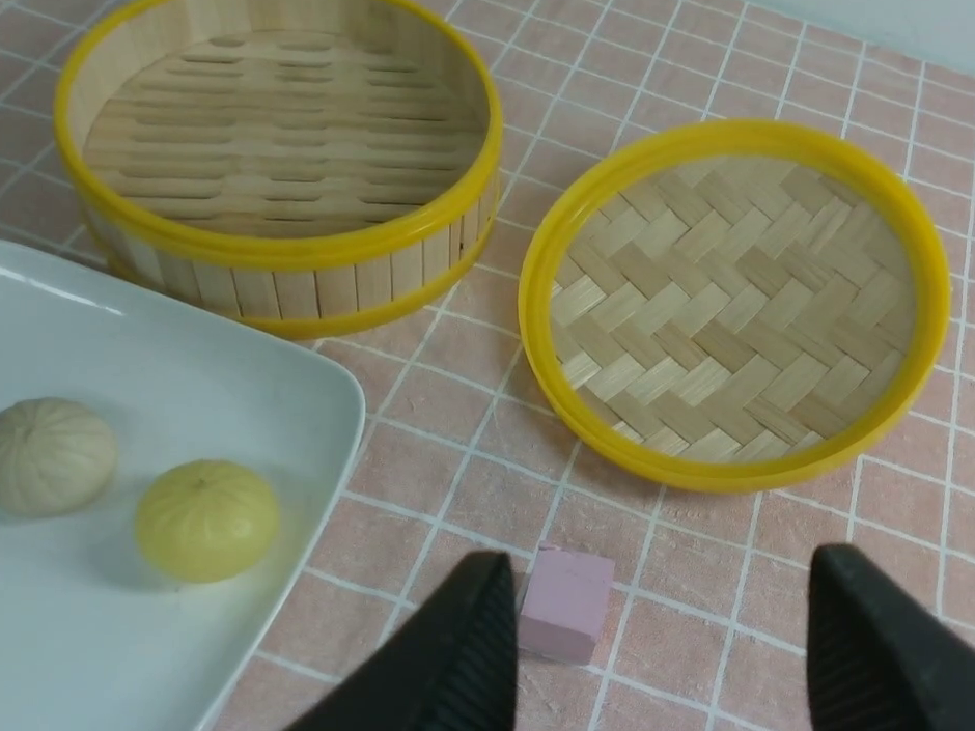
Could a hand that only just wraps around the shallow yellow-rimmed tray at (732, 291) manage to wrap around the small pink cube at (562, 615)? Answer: yes
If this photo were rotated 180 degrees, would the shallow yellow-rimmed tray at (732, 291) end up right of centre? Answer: no
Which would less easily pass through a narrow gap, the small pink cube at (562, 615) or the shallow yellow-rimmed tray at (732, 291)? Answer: the shallow yellow-rimmed tray
